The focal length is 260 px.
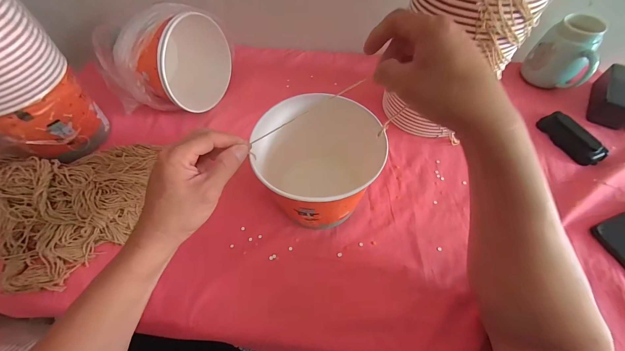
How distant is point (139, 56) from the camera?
0.422 metres

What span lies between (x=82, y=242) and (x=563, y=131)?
80.4 cm

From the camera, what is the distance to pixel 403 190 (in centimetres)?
43.2

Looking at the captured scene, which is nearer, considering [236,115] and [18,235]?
[18,235]

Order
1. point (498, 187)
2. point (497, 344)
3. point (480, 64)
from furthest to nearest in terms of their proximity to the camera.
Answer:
point (497, 344)
point (498, 187)
point (480, 64)

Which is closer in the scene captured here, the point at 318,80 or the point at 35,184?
the point at 35,184

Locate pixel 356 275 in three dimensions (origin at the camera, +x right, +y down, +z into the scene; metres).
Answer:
(0.062, 0.141, 0.371)

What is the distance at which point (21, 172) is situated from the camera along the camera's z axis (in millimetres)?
391

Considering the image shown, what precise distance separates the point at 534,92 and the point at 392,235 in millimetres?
454

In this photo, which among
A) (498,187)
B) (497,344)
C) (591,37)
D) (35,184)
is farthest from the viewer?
(591,37)

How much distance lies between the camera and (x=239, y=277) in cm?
37.3

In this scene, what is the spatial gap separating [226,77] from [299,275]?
0.413 m

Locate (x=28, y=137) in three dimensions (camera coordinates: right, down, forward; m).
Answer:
(-0.429, -0.057, 0.400)

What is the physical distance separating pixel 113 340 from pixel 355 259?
284 mm

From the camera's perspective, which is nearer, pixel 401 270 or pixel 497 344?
pixel 497 344

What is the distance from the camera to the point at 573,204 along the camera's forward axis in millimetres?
403

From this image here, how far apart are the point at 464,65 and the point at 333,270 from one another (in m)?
0.293

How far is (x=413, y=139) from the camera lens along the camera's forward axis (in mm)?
486

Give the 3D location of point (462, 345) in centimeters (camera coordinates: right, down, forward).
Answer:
(18.0, 20.5, 31.7)

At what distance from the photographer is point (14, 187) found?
0.386 m

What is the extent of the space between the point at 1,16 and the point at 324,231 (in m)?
0.491

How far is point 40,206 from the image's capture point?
370 millimetres

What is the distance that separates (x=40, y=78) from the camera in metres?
0.373
